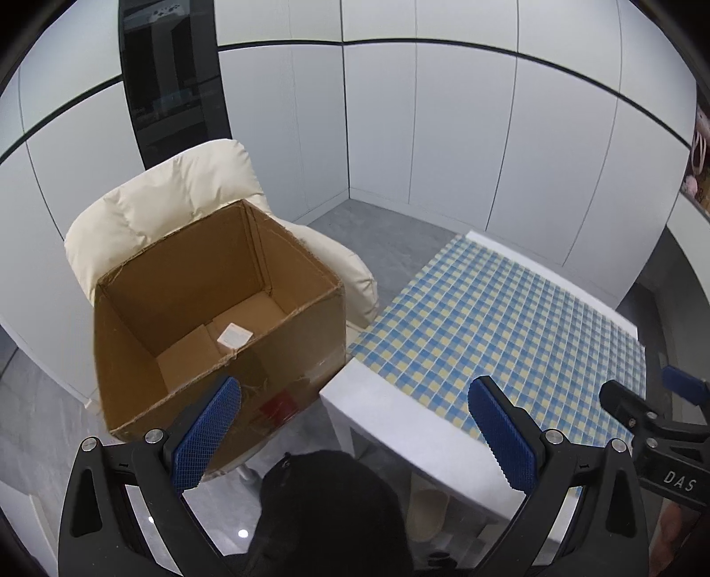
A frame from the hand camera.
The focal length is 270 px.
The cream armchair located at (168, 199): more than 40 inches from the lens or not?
No.
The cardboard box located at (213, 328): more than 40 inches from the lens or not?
No.
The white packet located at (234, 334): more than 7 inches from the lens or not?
Yes.
